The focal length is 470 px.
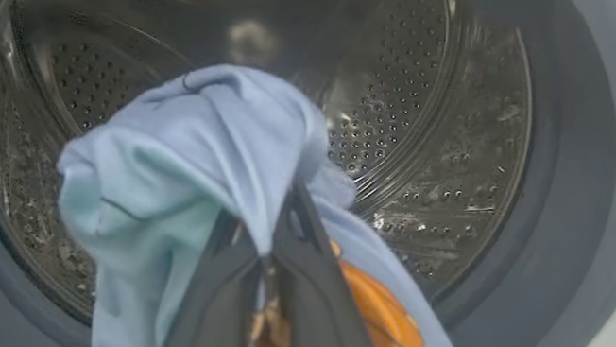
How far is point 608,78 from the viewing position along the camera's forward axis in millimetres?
179

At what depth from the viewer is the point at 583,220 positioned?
8.75 inches

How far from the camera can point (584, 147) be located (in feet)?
0.694

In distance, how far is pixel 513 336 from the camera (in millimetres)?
255

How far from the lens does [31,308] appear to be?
26.6 cm

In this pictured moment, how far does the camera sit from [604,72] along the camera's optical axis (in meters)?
0.179

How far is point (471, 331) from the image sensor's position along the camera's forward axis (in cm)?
27.0

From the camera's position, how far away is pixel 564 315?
0.240 meters

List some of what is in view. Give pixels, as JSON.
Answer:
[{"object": "steel drum", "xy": [431, 82]}]

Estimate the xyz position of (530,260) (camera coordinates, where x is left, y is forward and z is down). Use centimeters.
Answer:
(-10.8, 24.3, 4.2)
